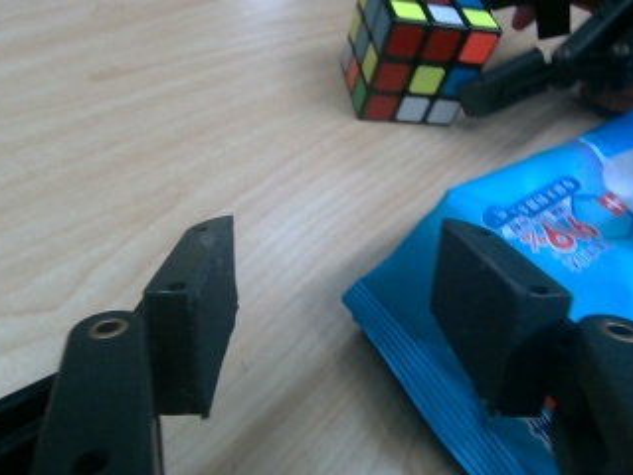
### Compared to pixel (608, 351), how much farther from the lens is the wipes pack at (592, 268) (cm)? Just the number.
4.1

### Compared to pixel (184, 432), how much farther from the lens is pixel (398, 72) (cm)? Just the number.
8.4

### Compared to pixel (208, 284), how much farther from the lens is pixel (422, 189) (cm)? Just the number.
13.4

### Compared to pixel (600, 408), how much farther from the lens is pixel (188, 123) (cm)? Just the number.
14.9

